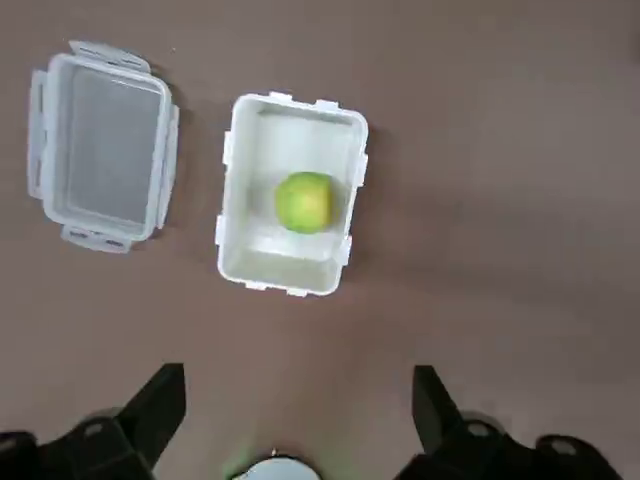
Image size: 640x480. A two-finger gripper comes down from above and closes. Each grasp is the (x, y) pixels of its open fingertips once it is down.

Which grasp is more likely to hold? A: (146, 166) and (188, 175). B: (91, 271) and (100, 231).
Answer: A

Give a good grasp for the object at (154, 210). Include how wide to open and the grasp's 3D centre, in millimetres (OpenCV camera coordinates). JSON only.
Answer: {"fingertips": [[33, 178], [81, 164]], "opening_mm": 74, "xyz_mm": [-372, -104, 541]}

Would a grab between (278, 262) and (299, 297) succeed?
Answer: No

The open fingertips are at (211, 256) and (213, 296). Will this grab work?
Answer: No

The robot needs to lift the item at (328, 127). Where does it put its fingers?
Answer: [[285, 232], [293, 167]]

